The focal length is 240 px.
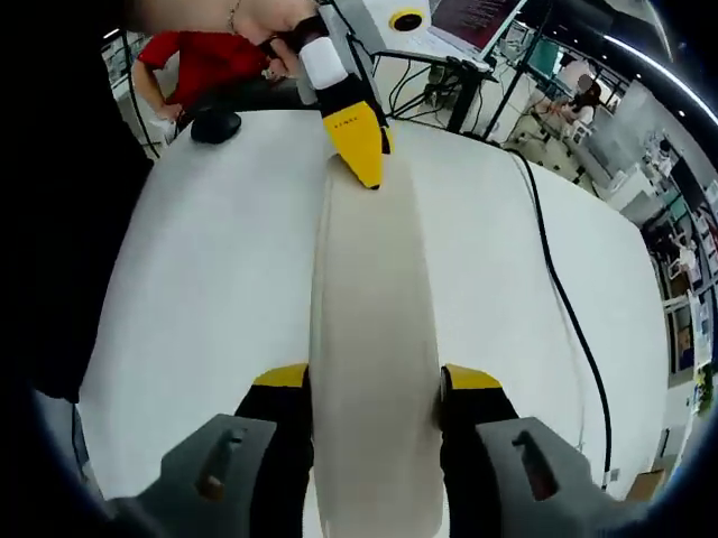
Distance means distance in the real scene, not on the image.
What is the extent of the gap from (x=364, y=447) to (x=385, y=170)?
144mm

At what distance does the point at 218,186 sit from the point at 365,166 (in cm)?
18.9

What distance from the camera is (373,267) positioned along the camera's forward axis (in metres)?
0.110

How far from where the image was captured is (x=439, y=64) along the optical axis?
24.8 cm

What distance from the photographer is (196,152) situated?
0.236 meters

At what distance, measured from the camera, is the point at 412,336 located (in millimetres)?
100

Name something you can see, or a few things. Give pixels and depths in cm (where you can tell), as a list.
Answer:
- table [203, 258]: 17.3 cm
- case [371, 336]: 9.7 cm
- black cable [568, 303]

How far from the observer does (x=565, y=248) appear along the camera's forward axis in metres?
0.242

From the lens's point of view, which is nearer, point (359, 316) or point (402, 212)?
point (359, 316)

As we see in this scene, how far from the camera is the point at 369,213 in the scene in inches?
4.77

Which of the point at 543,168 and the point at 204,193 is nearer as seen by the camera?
the point at 204,193

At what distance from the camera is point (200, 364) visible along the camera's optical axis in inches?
5.25

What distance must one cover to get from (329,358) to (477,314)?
0.142 meters

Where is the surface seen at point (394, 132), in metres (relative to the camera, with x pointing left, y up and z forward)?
(-0.031, 0.178, 0.289)

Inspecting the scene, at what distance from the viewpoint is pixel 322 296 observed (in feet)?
0.336

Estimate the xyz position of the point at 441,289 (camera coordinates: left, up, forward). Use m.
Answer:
(-0.058, -0.022, 0.190)

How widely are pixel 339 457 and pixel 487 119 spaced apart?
6.445ft

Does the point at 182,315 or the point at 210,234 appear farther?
the point at 210,234
